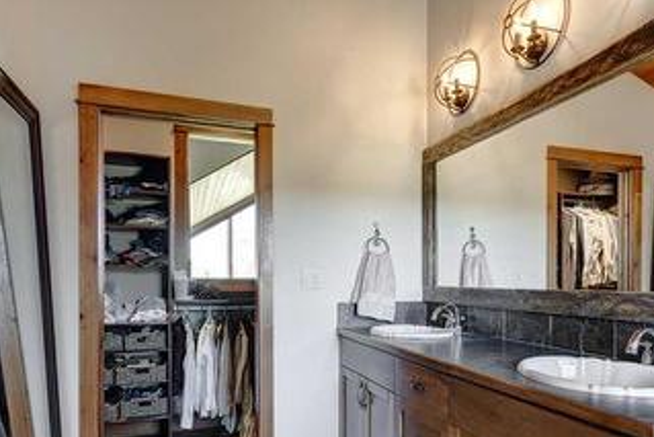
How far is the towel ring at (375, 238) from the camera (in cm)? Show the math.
Edges: (377, 223), (377, 254)
True span ~ 17.8 cm
Span in the image = 254 - 223 = 31 px
Focal length ~ 460 px
Distance = focal length * true span / span in the image = 460 * 17.8 / 31 = 264.1 cm
